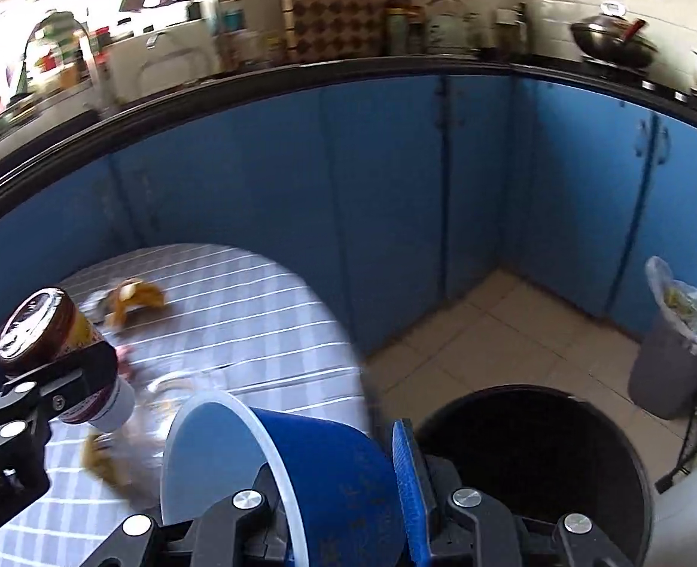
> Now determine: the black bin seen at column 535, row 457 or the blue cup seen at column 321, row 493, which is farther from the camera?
The black bin.
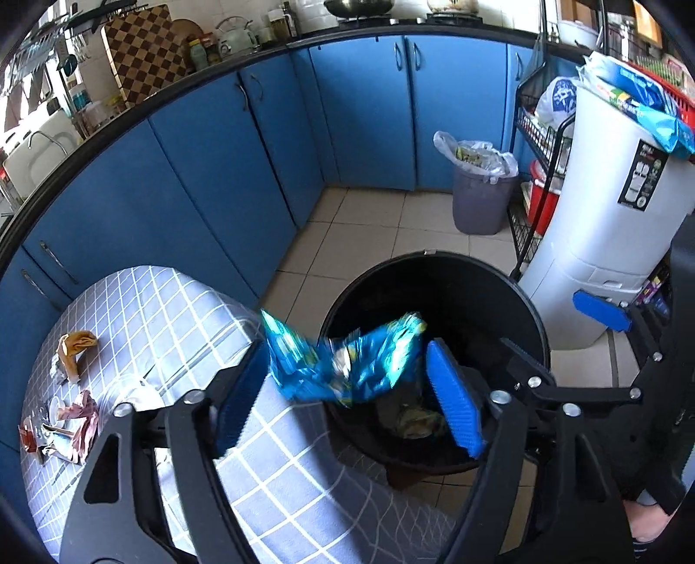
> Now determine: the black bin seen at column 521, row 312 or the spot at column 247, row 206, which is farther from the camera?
The spot at column 247, row 206.
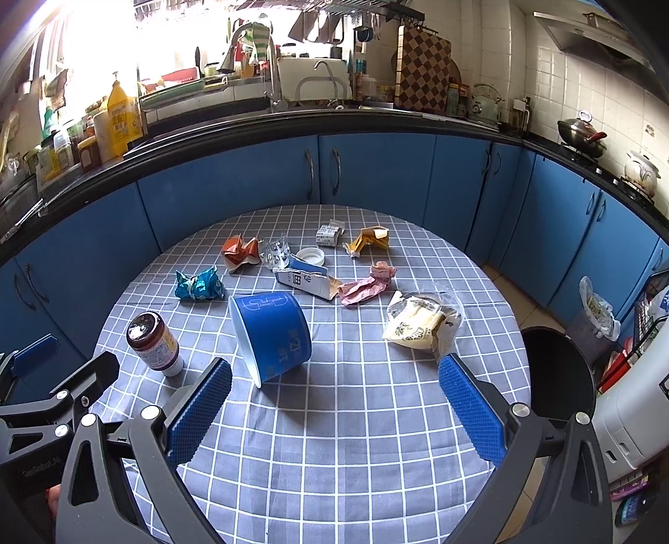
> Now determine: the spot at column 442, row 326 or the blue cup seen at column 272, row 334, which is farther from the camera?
The spot at column 442, row 326.
